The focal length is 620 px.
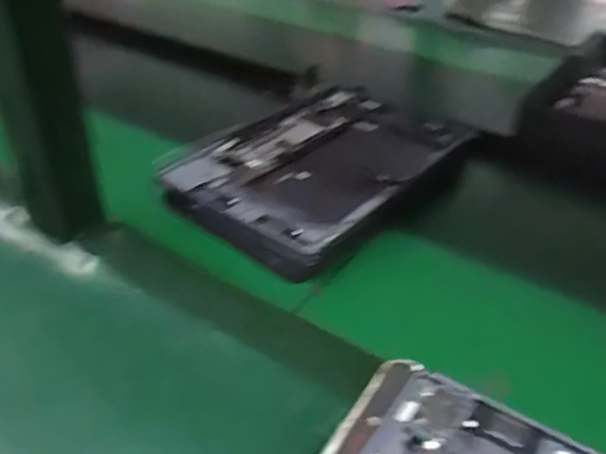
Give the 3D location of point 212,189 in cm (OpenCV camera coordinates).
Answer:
(-7.3, -3.0, 50.2)

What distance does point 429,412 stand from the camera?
317mm

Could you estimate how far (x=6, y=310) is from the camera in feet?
1.335

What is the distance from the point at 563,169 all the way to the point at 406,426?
40.8 cm

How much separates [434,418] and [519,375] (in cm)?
13.7

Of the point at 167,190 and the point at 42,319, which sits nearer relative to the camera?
the point at 42,319

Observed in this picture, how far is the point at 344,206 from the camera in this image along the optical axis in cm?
49.1

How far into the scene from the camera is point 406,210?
0.518 meters

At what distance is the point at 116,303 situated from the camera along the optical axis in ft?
1.341

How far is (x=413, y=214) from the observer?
53.0cm

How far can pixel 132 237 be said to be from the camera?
18.43 inches

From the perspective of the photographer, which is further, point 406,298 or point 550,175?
point 550,175

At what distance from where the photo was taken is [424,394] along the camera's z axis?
0.325 metres

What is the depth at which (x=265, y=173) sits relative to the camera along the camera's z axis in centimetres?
53.0

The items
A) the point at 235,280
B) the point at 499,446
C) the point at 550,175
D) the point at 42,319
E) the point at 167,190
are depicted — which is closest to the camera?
the point at 499,446

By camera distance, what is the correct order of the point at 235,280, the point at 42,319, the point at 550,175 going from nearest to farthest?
the point at 42,319 < the point at 235,280 < the point at 550,175

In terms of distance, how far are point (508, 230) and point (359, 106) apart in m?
0.196

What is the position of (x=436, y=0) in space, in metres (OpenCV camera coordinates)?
(0.198, -0.336, 0.929)

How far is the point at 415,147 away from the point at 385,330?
0.673ft

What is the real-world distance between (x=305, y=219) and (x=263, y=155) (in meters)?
0.104

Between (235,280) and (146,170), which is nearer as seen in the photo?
(235,280)

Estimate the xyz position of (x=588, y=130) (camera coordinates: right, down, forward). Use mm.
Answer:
(284, -96, 618)

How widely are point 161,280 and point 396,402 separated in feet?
0.634
